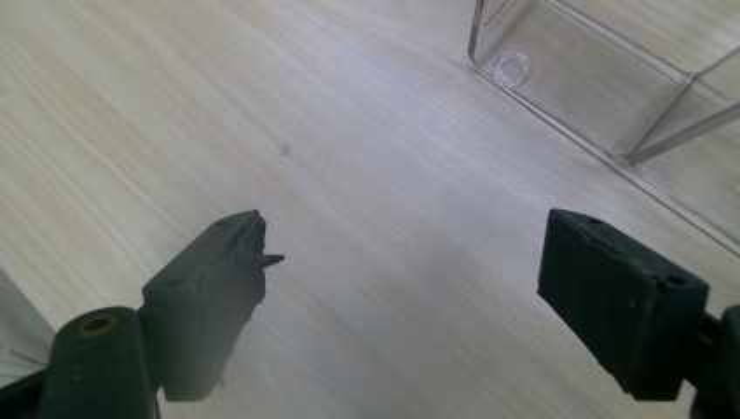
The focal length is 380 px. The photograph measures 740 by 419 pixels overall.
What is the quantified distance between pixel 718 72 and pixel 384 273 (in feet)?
0.534

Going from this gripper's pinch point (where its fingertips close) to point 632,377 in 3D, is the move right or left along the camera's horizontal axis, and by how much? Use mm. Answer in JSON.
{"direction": "right", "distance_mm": 39}

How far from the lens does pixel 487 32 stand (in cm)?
17.4

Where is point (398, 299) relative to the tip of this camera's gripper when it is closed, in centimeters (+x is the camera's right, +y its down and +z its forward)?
(0.4, 3.4, 5.8)

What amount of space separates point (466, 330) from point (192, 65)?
19.1 cm

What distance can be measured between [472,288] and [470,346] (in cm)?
2.5

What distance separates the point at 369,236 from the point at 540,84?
0.336 feet

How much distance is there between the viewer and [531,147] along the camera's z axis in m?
0.166

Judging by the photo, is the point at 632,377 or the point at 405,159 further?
the point at 405,159

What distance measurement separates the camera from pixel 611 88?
0.535ft

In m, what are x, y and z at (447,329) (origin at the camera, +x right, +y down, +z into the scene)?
(0.034, 0.052, 0.165)

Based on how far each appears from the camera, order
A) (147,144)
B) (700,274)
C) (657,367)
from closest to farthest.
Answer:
(657,367) < (700,274) < (147,144)

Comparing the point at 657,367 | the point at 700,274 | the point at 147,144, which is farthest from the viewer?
the point at 147,144

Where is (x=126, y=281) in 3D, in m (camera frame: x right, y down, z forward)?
(-0.126, 0.038, 0.196)

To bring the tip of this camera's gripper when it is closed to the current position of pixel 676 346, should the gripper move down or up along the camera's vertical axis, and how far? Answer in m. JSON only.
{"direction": "down", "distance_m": 0.017}

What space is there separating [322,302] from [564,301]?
114mm

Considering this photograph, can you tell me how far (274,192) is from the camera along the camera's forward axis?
186mm

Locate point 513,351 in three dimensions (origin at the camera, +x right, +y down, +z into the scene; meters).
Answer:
(0.061, 0.060, 0.160)

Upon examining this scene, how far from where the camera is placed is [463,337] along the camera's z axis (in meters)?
0.164

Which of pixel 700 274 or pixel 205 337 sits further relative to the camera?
pixel 700 274

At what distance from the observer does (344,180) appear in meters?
0.180

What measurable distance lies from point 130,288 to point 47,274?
52 mm

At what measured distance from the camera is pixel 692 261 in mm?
152

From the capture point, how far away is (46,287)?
0.204m

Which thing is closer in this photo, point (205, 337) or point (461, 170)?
point (205, 337)

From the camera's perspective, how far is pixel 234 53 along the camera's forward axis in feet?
0.647

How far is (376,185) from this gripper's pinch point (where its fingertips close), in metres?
0.067
